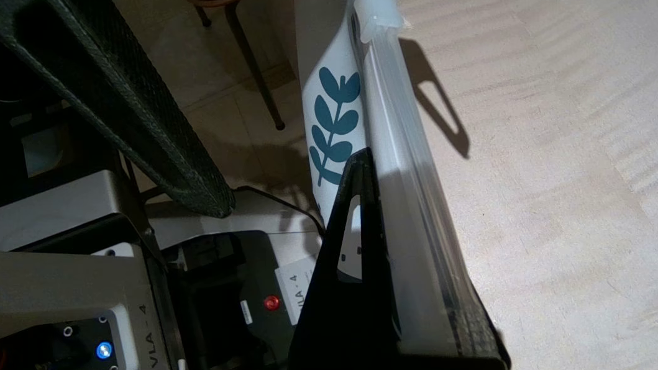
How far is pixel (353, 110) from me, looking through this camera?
124 mm.

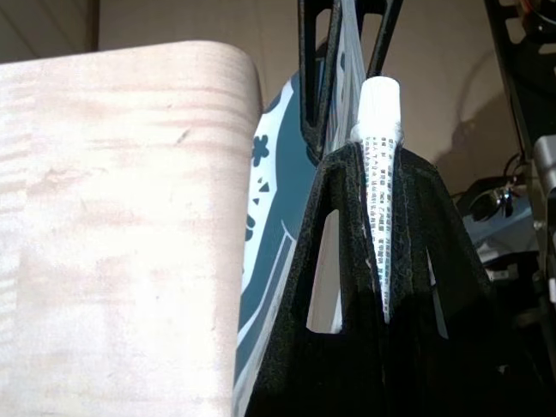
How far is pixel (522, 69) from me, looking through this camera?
529 mm.

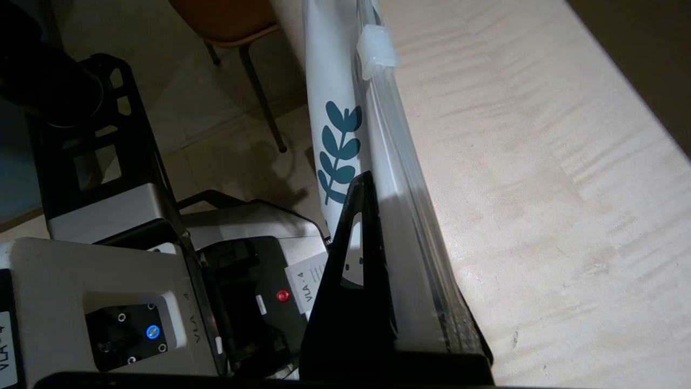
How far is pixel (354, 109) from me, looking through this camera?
122 mm.

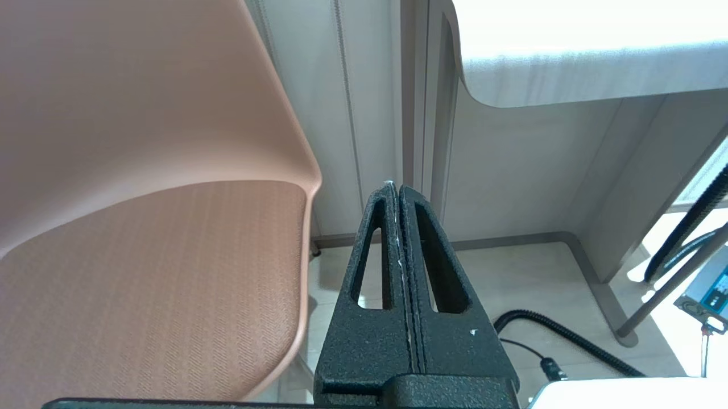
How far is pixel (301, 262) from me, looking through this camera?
436 mm.

